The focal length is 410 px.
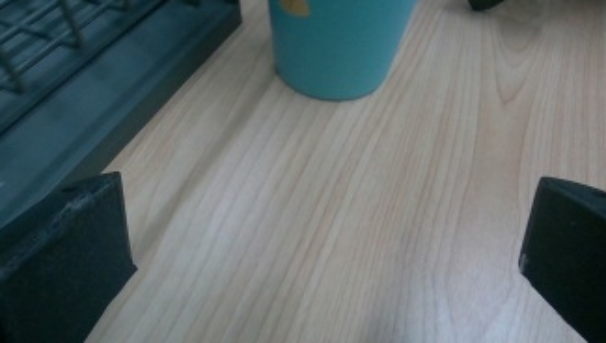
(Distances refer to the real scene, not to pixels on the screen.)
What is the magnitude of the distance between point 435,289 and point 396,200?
3.8 cm

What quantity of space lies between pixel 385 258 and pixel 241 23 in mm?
161

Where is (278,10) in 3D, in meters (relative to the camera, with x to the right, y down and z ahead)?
(-0.010, -0.068, 0.171)

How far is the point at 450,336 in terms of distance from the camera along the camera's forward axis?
0.134m

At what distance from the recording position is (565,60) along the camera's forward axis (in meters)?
0.228

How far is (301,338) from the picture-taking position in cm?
13.1

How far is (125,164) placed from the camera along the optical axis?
0.170 metres

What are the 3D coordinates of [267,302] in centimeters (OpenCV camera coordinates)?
(-1.2, 4.5, 13.8)

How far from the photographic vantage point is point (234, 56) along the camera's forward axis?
0.218m

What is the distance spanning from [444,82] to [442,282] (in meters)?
0.110

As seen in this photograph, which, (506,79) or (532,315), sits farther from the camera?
(506,79)

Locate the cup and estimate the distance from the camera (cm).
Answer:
(344,17), 16.2 cm

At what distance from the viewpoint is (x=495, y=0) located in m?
0.244

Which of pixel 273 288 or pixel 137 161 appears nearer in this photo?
pixel 273 288

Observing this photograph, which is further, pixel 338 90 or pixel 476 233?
pixel 338 90

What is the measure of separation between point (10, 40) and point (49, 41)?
21 millimetres

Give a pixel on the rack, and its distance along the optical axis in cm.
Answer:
(32,94), 15.7 cm

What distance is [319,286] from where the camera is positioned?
142mm

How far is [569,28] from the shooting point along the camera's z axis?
0.246 meters
